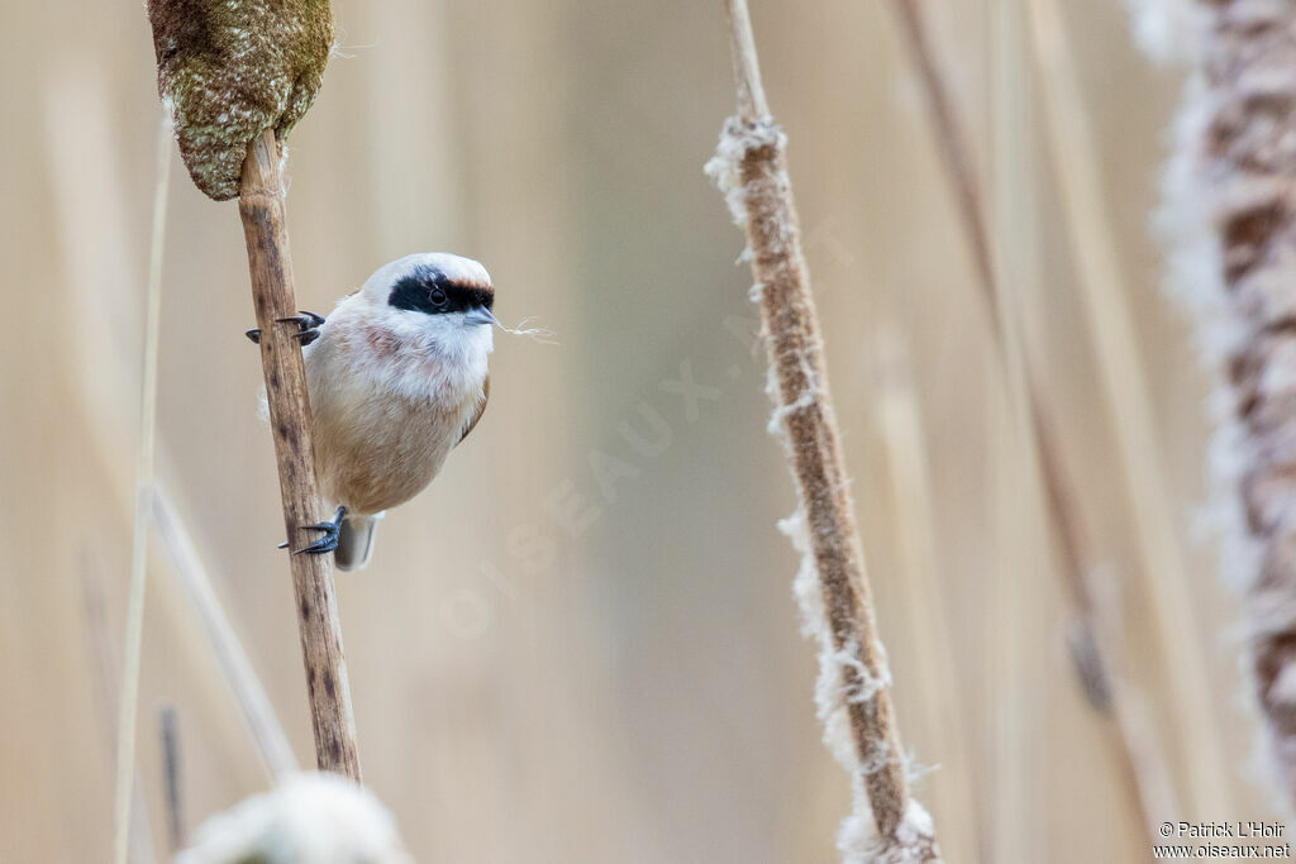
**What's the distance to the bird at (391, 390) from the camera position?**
0.508 meters

